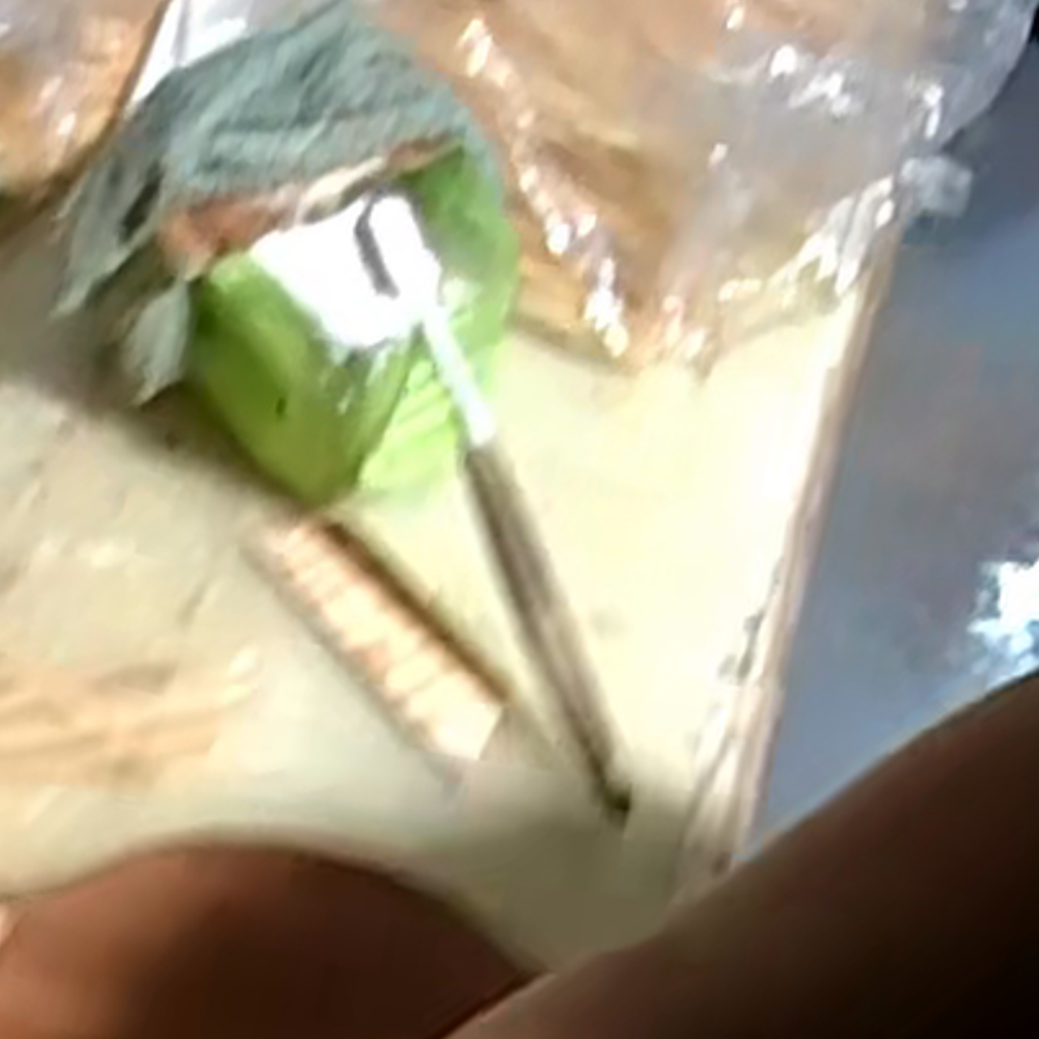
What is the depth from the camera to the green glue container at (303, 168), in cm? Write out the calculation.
Opposite edges: (327, 0), (327, 507)
True span across the view ~ 15.6 cm
Span in the image = 507 - 0 = 507 px
Focal length ~ 2070 px
Depth = focal length * true span / span in the image = 2070 * 15.6 / 507 = 63.7 cm
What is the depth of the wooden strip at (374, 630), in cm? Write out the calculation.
Opposite edges: (261, 523), (487, 751)
True span across the view ~ 9.6 cm
Span in the image = sqrt((487 - 261)**2 + (751 - 523)**2) = 321 px
Depth = focal length * true span / span in the image = 2070 * 9.6 / 321 = 61.9 cm
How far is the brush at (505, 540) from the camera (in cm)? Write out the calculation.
Opposite edges: (375, 205), (628, 812)
True span across the view ~ 18.6 cm
Span in the image = sqrt((628 - 375)**2 + (812 - 205)**2) = 658 px
Depth = focal length * true span / span in the image = 2070 * 18.6 / 658 = 58.5 cm
